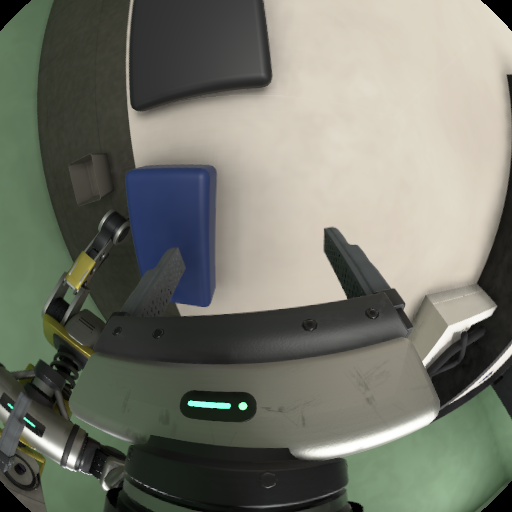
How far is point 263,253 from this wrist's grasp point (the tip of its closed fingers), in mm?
123

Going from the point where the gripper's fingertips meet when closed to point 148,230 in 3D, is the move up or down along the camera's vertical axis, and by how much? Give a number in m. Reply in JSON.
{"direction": "up", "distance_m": 0.023}

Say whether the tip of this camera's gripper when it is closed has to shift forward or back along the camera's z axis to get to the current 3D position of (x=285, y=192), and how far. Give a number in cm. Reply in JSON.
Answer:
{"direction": "forward", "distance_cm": 8.0}

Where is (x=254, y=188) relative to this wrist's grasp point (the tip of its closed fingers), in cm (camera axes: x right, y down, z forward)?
(0.3, -7.4, 7.9)

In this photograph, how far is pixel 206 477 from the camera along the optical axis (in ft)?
0.06

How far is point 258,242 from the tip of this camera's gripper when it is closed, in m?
0.12

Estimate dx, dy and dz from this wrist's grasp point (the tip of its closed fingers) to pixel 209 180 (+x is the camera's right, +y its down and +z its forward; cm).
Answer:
(-4.1, -6.8, 3.5)

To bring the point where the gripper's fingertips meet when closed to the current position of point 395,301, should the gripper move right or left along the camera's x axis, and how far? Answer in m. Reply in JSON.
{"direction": "right", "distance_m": 0.062}

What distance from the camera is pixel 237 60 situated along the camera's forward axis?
0.13m

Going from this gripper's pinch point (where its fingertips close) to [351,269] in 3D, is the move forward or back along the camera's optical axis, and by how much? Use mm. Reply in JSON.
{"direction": "back", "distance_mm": 55}

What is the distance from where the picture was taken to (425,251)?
0.26 metres

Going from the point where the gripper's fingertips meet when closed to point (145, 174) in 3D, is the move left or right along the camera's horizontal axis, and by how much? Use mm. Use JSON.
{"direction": "left", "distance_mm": 108}

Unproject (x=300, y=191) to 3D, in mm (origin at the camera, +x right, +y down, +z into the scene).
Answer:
(53, -76, 231)

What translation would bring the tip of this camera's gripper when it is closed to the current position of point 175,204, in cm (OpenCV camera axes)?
(-7.7, -4.7, 4.0)

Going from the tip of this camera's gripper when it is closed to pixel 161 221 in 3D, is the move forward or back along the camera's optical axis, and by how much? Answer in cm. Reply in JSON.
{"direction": "forward", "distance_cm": 4.9}

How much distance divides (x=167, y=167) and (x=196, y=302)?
0.17 m

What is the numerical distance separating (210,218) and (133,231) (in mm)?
95

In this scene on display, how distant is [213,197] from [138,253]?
0.12 meters

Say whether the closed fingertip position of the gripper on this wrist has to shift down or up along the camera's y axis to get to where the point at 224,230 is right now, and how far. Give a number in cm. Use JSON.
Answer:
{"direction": "up", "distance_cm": 2.7}

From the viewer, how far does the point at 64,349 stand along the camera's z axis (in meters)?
0.38
